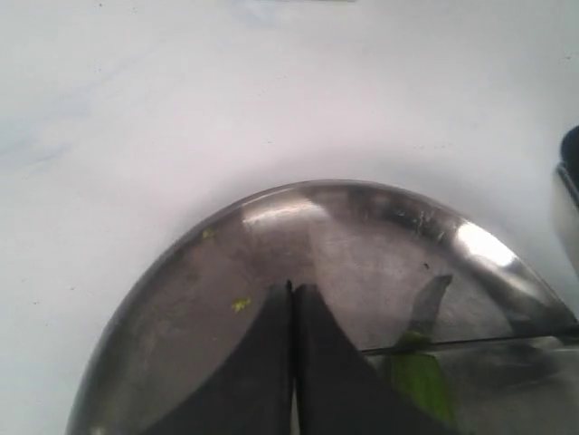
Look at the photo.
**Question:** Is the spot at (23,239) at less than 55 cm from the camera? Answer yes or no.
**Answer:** Yes.

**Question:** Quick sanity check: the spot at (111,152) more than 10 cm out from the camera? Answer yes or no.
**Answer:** Yes.

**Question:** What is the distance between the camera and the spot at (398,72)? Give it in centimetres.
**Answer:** I'd say 34.3 cm.

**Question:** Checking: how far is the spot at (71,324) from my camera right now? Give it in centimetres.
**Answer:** Its depth is about 20.9 cm.

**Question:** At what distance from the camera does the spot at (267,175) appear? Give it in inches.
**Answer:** Approximately 10.7 in.

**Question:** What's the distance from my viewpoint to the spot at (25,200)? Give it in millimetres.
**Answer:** Somewhere near 233 mm.

